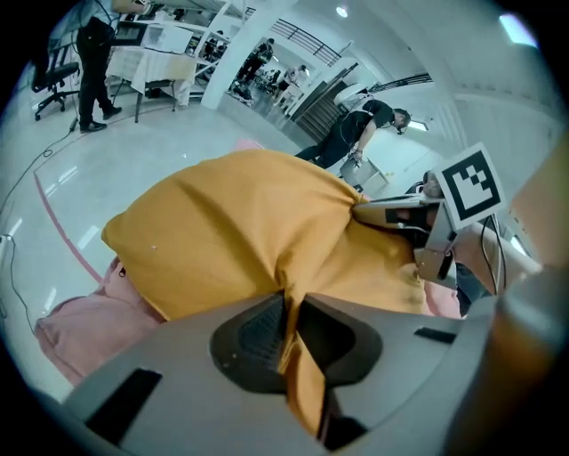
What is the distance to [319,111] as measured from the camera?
10.107 ft

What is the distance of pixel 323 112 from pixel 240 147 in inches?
169.21

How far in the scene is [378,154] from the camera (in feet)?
10.724

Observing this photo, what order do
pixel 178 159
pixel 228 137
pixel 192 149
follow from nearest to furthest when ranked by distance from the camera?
pixel 178 159 → pixel 192 149 → pixel 228 137

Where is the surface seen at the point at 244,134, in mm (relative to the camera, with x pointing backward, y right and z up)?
(-1626, -581, 1284)

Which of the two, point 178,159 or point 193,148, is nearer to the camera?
point 178,159

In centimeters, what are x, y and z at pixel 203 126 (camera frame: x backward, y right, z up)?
(-115.9, -93.3, 111.9)

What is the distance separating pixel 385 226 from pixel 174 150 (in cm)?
136.4

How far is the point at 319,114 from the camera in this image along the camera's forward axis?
3.099m

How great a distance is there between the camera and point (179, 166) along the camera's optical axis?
0.789 meters

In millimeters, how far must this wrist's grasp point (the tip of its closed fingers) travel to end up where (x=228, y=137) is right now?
1800

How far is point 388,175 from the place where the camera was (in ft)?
8.767

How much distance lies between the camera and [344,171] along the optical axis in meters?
1.512

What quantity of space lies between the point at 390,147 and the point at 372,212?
15.158ft

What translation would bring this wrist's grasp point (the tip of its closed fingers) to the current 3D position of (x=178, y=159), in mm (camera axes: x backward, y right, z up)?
(-693, -837, 566)

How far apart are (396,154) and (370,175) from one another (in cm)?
112.4

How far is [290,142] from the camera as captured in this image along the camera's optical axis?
180.4 cm

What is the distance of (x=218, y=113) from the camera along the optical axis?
1.497 m

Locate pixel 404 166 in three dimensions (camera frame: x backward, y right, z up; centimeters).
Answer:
(-237.5, 276.1, 141.4)

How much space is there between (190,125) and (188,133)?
190 millimetres

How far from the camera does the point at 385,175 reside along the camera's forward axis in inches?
109.25

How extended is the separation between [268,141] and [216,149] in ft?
3.194

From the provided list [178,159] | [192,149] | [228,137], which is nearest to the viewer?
[178,159]

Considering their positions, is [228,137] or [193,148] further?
[228,137]
